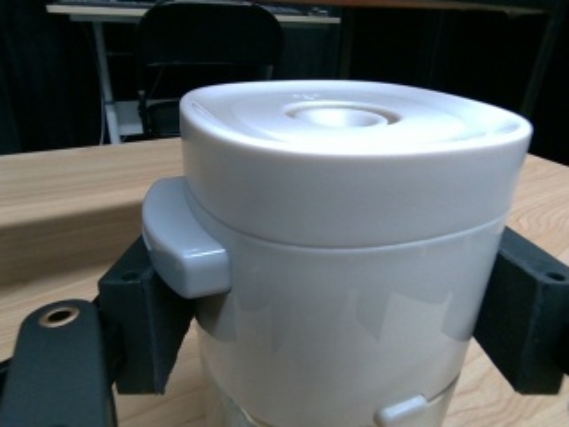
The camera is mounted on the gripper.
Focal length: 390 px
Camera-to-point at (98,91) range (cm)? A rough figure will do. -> From where the picture was taken, the point at (98,91) is about 170 cm away.
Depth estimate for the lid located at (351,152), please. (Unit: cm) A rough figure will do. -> Looking through the camera, the lid located at (351,152) is about 5 cm away.
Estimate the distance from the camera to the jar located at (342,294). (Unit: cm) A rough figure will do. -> The camera sees the jar located at (342,294) at a depth of 6 cm.
